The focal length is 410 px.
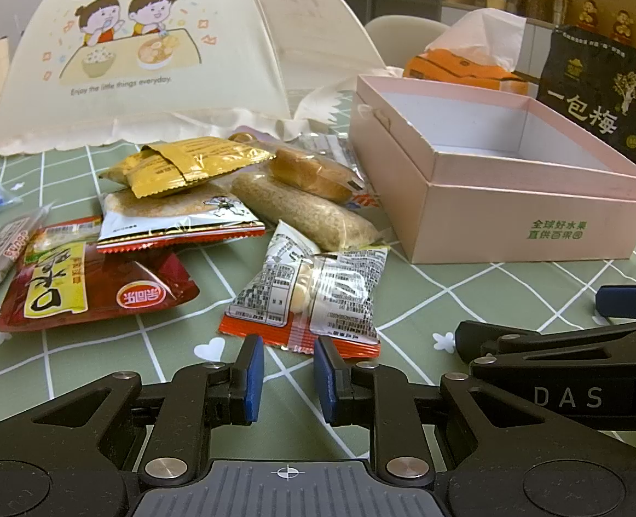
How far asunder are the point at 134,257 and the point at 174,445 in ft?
0.463

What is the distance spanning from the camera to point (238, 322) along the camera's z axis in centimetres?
18.1

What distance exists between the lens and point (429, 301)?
20.4 centimetres

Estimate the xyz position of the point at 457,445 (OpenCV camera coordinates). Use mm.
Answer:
(30, 39, 77)

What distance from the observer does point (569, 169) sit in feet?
0.675

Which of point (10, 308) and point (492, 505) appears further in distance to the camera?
point (10, 308)

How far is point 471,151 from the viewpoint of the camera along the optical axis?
15.36 inches

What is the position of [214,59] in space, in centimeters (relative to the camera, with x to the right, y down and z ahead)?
(-10.5, -20.7, 38.0)

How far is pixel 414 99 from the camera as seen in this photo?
0.362 metres

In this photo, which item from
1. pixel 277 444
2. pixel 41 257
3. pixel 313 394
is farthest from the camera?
pixel 41 257

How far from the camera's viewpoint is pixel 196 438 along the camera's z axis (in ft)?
0.220

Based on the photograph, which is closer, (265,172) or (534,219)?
(534,219)

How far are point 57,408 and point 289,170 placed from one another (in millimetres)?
198

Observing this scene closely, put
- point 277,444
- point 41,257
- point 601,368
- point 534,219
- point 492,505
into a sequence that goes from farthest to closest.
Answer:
point 534,219
point 41,257
point 277,444
point 601,368
point 492,505

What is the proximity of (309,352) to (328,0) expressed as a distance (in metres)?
0.653

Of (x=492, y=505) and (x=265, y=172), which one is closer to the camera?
(x=492, y=505)

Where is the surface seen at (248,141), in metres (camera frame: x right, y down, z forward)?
(-0.057, -0.097, 0.327)

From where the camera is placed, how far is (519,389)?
0.106 metres

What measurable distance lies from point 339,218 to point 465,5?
4.795ft

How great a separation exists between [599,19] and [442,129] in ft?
4.102

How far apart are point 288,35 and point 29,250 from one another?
0.655 meters

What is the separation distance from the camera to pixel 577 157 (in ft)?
1.015

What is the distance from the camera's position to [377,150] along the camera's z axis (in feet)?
0.952
